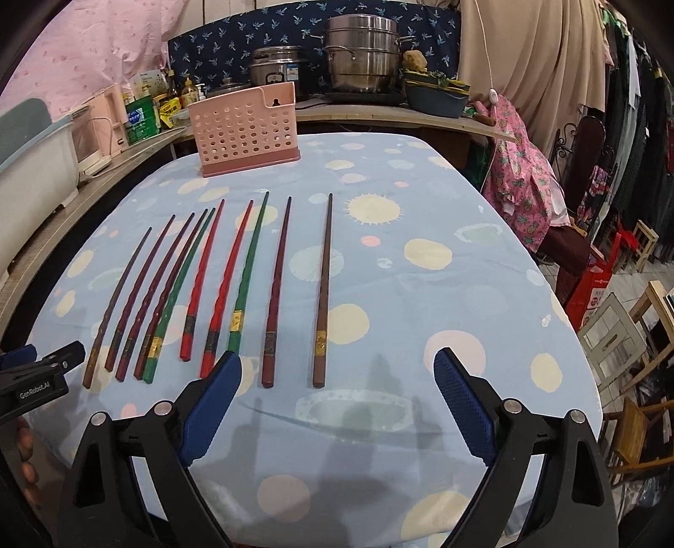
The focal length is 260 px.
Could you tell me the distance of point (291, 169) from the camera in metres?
0.393

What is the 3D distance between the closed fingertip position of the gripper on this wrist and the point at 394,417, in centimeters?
5.5

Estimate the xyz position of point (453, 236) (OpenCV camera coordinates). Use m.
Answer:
(0.122, -0.050, 0.258)

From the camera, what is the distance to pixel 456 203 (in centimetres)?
30.8

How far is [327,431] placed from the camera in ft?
0.444

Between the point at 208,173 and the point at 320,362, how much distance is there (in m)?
0.421

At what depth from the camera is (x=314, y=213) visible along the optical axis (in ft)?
0.961

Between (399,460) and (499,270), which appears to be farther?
(499,270)

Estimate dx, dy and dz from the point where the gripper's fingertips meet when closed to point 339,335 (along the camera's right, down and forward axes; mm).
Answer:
(0, 0, 53)

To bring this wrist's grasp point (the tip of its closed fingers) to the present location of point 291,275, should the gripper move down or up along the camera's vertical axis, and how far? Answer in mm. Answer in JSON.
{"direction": "up", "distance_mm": 43}

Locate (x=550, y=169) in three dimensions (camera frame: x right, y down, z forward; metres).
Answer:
(0.858, -0.460, 0.720)

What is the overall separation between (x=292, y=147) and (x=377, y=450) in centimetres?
45.2

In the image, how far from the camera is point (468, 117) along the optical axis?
0.783 metres

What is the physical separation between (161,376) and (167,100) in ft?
3.935

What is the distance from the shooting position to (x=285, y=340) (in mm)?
180

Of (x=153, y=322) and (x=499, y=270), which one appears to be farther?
(x=499, y=270)

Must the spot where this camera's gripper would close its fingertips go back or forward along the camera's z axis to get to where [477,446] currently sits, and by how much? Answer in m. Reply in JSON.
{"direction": "back", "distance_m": 0.065}

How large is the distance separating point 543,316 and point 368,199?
0.238 m

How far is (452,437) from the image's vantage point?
0.415 feet

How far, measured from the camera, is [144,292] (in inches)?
8.46

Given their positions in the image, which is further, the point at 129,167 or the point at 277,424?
the point at 129,167

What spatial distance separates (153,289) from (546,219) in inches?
43.85

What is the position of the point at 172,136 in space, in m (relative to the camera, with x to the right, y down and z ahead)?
(-0.462, -0.409, 0.533)

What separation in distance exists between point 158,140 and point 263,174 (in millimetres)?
460

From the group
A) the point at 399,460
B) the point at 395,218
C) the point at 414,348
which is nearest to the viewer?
the point at 399,460

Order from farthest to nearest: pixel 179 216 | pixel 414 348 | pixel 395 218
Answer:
pixel 179 216 > pixel 395 218 > pixel 414 348

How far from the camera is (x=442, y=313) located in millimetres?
191
